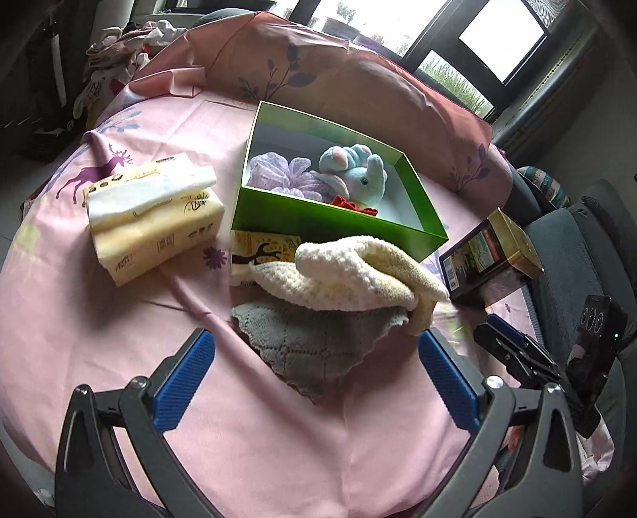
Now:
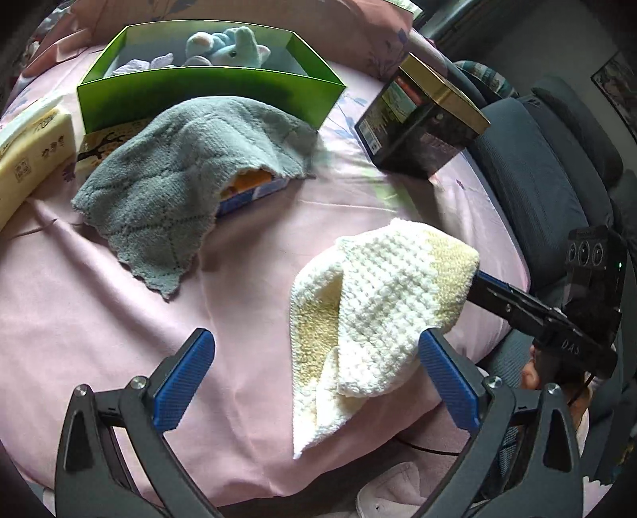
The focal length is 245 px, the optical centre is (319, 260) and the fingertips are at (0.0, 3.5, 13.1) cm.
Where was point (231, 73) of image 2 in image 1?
[372, 221]
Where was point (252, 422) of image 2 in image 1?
[354, 483]
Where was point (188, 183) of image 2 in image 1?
[347, 328]
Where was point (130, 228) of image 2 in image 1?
[289, 349]
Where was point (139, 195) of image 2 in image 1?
[302, 326]
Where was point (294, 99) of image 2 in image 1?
[408, 242]
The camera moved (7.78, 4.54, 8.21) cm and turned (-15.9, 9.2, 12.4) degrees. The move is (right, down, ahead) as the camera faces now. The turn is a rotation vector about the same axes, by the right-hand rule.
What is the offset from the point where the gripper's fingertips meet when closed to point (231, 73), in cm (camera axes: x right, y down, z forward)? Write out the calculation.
Same point in image 1: (372, 221)
Lens distortion: too large to triangulate
Depth by eye: about 15.4 cm
Right of the camera: about -7.6 cm
Down from the camera: about -16.1 cm
From the fingertips = (right, down, depth) - fingertips = (-7.6, -16.1, 15.4) - (0.0, 3.5, 13.1) = (-7.6, -19.6, 2.3) cm
Would closing now pinch that exact spot? no
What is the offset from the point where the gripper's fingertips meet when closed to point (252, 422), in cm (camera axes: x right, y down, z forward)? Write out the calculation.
Same point in image 1: (354, 483)
Lens distortion: too large to triangulate
Depth by eye: about 12.0 cm
Right of the camera: about -4.0 cm
Down from the camera: about 9.8 cm
From the fingertips = (right, down, depth) - fingertips = (-4.0, 9.8, 12.0) - (0.0, 3.5, 13.1) = (-4.0, 6.3, -1.1) cm
Would closing now pinch that exact spot? no
